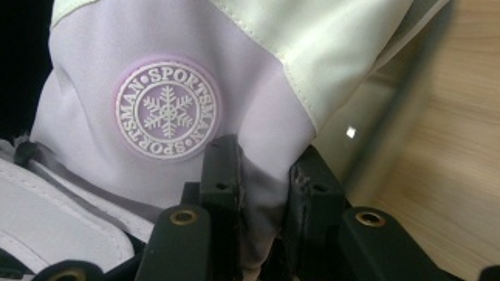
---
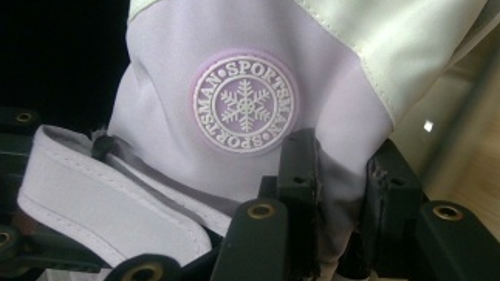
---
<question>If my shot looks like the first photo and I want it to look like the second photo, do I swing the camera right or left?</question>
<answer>Left.</answer>
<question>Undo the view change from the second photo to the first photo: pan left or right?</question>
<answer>Left.</answer>
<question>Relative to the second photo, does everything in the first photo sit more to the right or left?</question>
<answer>Left.</answer>
